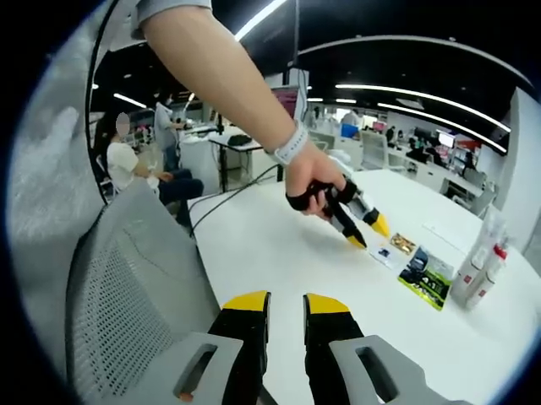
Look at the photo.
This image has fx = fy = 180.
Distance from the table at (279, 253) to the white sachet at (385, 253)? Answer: Roughly 220 mm.
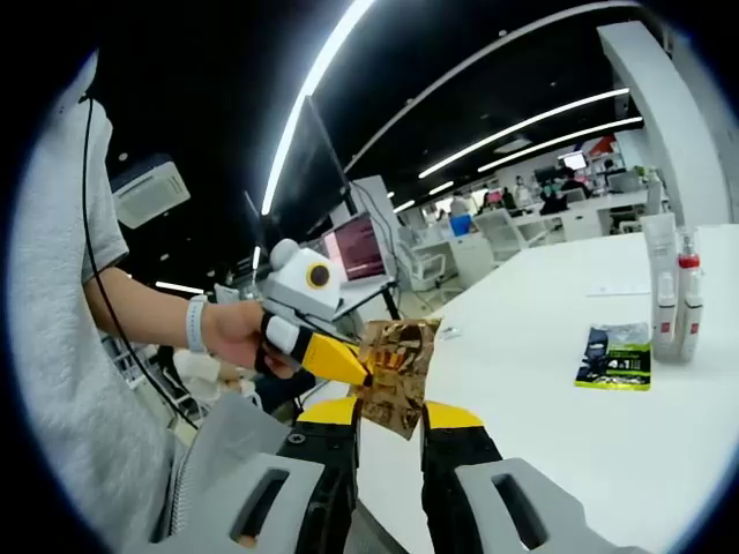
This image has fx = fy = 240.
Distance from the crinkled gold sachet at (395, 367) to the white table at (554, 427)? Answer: Roughly 224 mm.
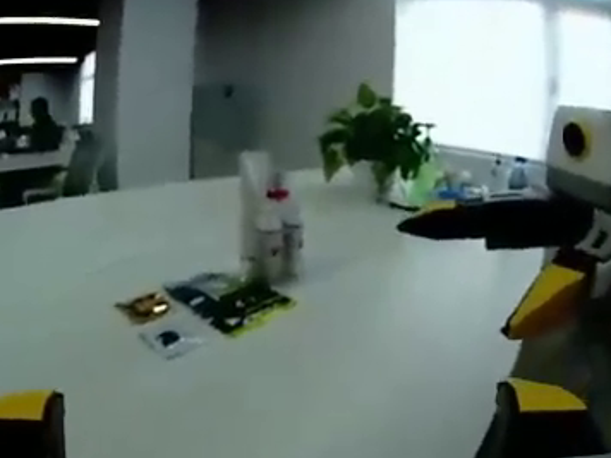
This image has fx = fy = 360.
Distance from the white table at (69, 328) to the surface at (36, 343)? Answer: Roughly 48 mm.
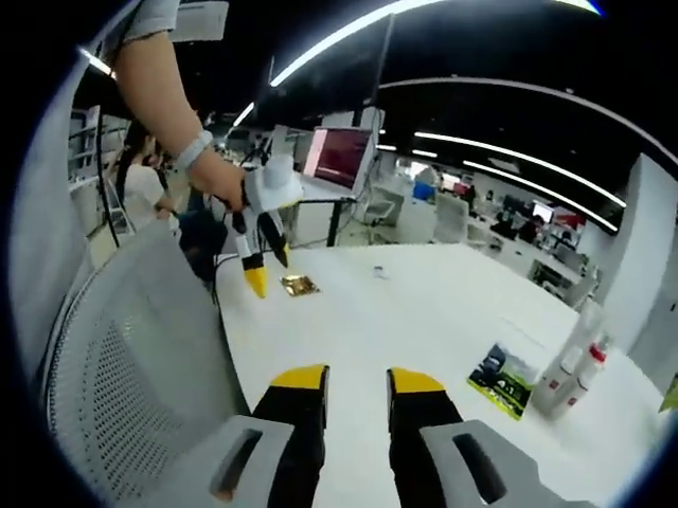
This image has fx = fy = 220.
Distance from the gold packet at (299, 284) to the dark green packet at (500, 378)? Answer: Roughly 404 mm.
